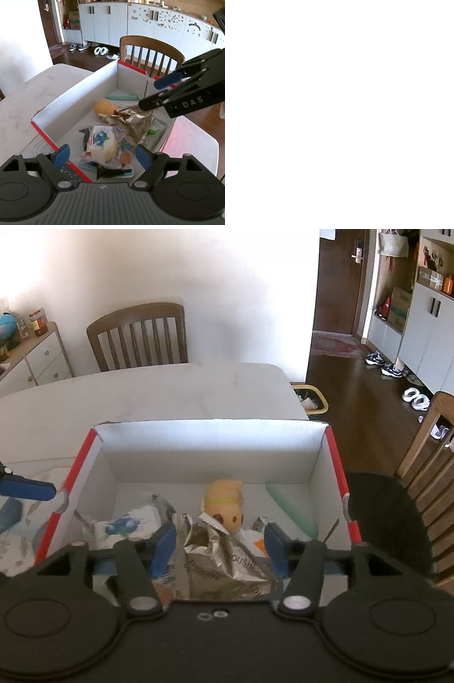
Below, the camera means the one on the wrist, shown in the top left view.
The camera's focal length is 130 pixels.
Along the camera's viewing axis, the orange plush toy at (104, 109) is 31.4cm out.
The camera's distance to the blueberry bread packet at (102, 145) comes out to 20.9cm.
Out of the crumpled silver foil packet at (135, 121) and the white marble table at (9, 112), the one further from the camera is the white marble table.
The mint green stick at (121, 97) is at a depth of 40.3cm.
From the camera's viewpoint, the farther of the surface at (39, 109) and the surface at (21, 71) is the surface at (21, 71).
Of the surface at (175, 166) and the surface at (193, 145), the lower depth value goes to the surface at (175, 166).
